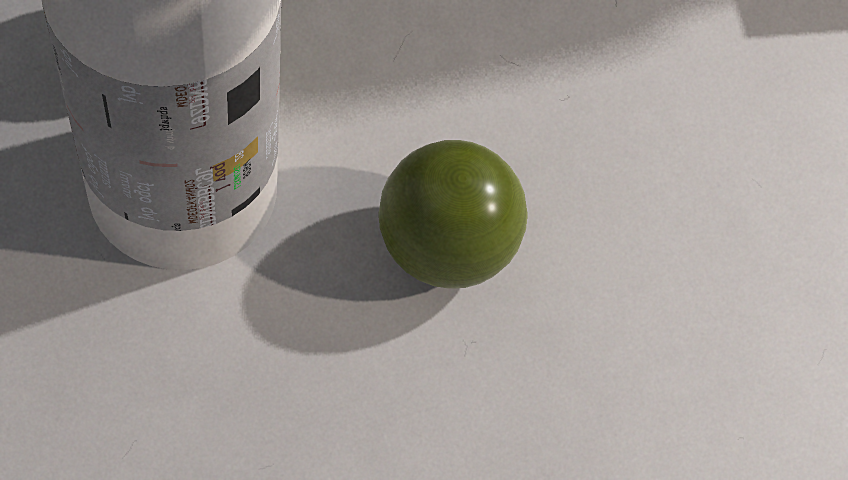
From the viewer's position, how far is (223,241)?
62.7 centimetres

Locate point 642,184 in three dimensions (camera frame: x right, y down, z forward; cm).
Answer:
(10.7, -2.7, 68.6)

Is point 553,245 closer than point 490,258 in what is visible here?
No

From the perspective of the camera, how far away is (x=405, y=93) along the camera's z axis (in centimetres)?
69.6

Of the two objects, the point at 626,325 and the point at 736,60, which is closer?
the point at 626,325

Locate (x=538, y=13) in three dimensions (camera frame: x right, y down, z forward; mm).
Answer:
(59, -117, 726)

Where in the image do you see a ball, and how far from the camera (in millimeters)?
(453, 214), 597 millimeters

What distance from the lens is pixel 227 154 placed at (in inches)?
22.10

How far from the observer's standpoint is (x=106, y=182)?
1.914ft

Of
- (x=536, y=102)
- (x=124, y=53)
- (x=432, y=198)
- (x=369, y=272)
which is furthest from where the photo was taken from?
(x=536, y=102)

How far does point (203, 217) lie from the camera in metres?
0.599

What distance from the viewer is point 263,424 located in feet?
2.009

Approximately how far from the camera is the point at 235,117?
21.31 inches

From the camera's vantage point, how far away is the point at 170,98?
1.675 feet

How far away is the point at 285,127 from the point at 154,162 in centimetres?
13.6

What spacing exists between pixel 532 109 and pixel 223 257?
0.173 m

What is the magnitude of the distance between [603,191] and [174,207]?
0.215m
